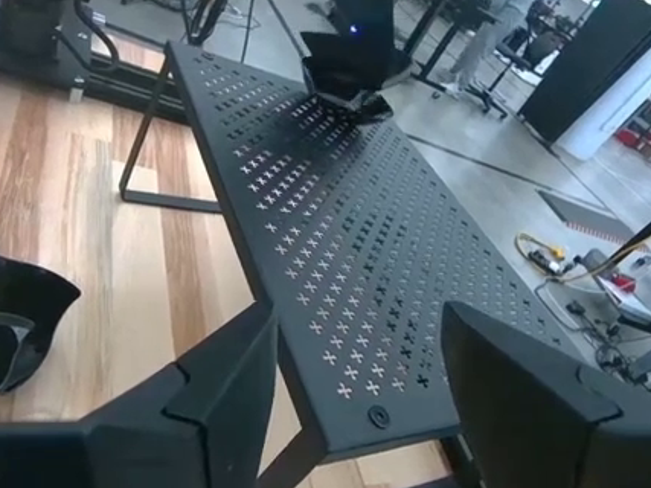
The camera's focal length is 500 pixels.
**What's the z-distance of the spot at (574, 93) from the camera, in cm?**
532.6cm

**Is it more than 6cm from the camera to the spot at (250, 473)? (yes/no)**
yes

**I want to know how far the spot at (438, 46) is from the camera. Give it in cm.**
488.9cm

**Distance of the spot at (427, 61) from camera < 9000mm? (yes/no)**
yes

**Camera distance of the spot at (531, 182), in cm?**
466.3cm

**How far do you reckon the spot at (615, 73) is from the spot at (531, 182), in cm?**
161.5cm

